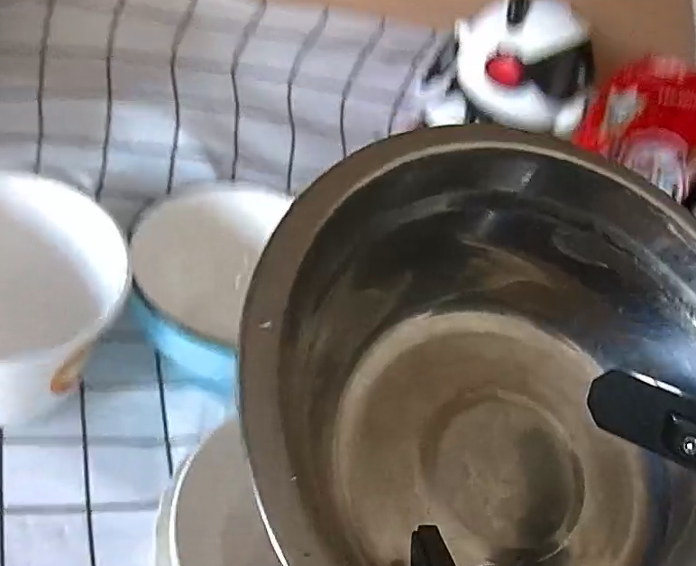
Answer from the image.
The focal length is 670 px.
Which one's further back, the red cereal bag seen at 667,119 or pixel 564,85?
red cereal bag seen at 667,119
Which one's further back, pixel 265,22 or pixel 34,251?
pixel 265,22
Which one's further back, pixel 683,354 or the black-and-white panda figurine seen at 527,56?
black-and-white panda figurine seen at 527,56
